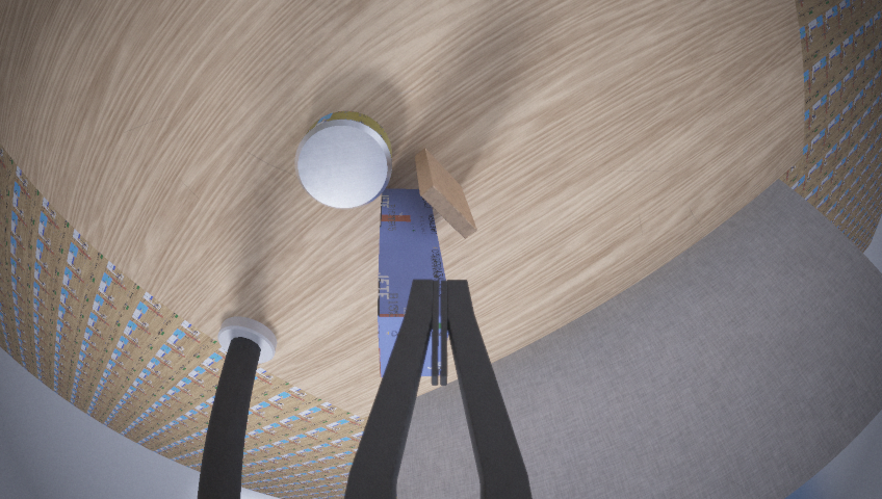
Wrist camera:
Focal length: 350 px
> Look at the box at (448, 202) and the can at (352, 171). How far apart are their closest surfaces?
about 2.1 centimetres
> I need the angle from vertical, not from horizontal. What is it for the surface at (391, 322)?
about 90 deg
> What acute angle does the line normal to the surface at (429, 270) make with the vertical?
about 90 deg
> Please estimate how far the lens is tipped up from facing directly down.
about 39 deg
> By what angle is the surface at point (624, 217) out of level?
about 0 deg
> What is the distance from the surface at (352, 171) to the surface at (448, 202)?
about 8.8 centimetres
